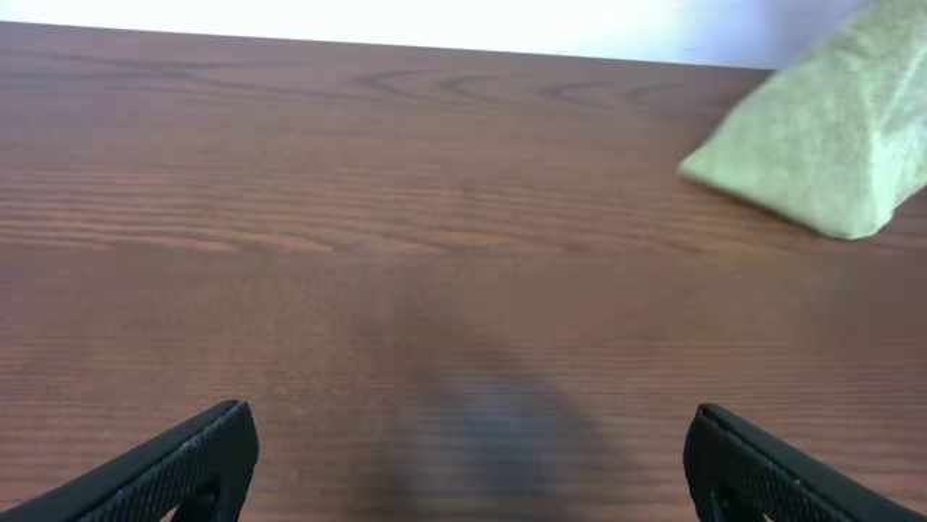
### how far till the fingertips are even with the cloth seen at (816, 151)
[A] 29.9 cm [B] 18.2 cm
A

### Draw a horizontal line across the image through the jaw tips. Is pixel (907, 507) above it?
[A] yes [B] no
B

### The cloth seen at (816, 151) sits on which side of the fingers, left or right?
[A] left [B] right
B

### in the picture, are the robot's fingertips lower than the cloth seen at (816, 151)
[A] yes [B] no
A

